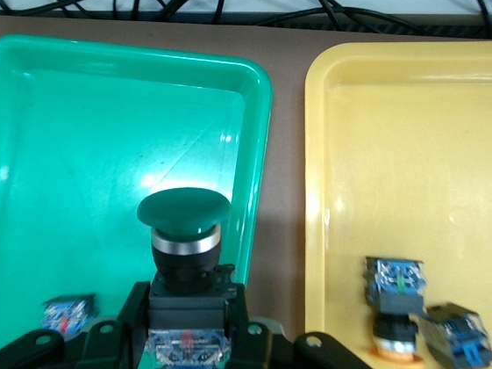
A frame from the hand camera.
depth to the yellow tray at 399,112: 29.2 centimeters
true width of the green-capped button at 182,213: 3.8 centimeters
